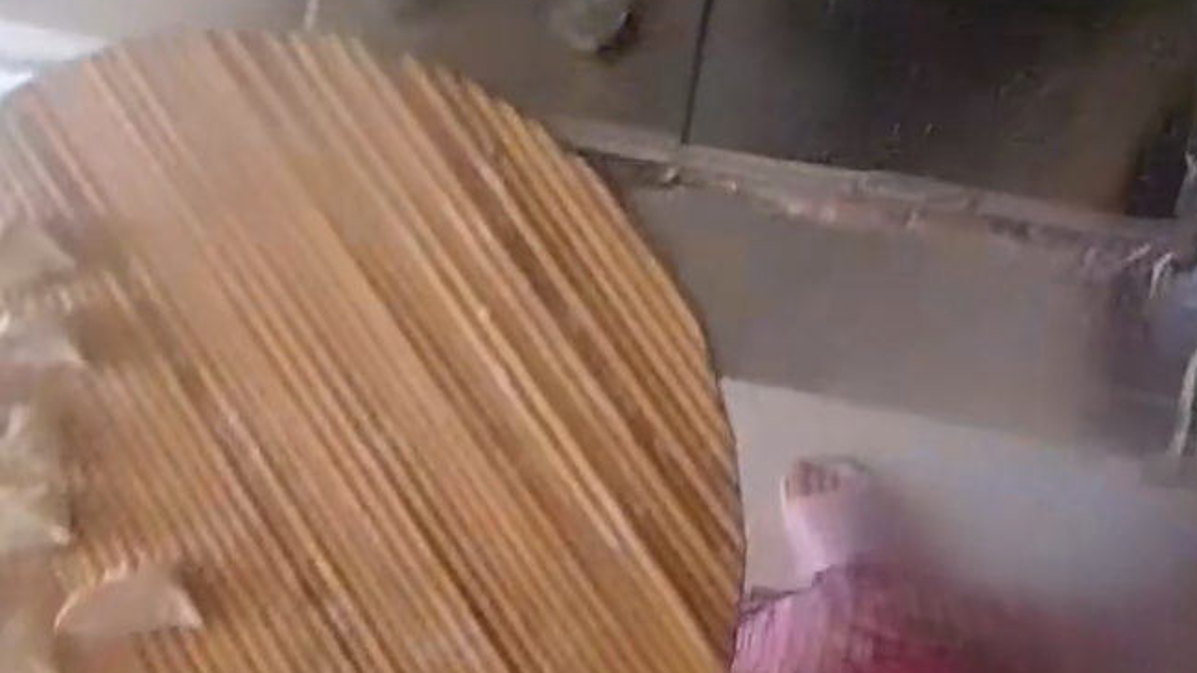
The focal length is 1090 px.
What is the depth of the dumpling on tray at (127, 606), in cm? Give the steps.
Edges: (54, 628), (196, 603)
Actual span ~ 7.0 cm
Span in pixels = sqrt((196 - 54)**2 + (628 - 603)**2) = 144 px
Depth = focal length * actual span / span in pixels = 1090 * 7.0 / 144 = 53.0 cm
